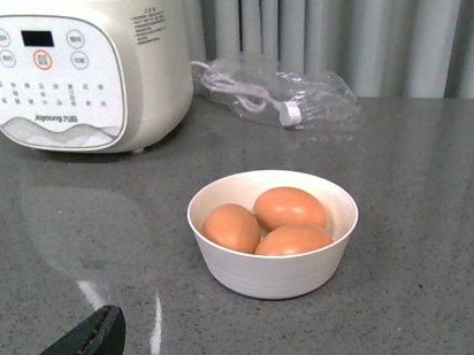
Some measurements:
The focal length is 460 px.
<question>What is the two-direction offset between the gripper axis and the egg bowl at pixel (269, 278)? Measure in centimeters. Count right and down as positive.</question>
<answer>-0.5, 10.5</answer>
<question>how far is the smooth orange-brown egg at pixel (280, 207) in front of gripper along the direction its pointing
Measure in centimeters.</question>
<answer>21.9</answer>
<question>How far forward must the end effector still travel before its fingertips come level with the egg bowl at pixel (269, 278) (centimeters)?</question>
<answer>14.9</answer>
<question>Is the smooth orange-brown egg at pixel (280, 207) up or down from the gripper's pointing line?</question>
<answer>down</answer>
